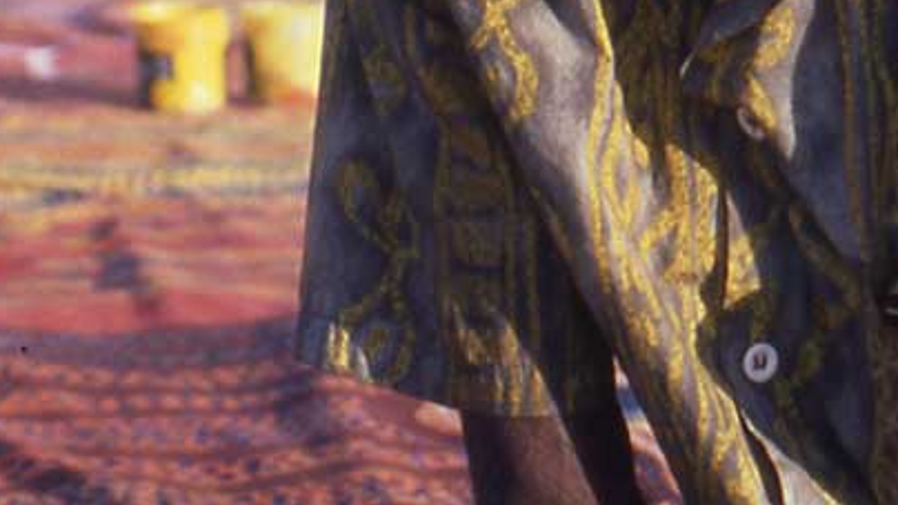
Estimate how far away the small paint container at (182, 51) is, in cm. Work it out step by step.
Opposite edges: (181, 0), (181, 118)
Real size: about 22.2 cm
Size in pixels = 118 - 0 = 118 px
Focal length: about 3850 px
Depth = focal length * real size / size in pixels = 3850 * 22.2 / 118 = 724.3 cm
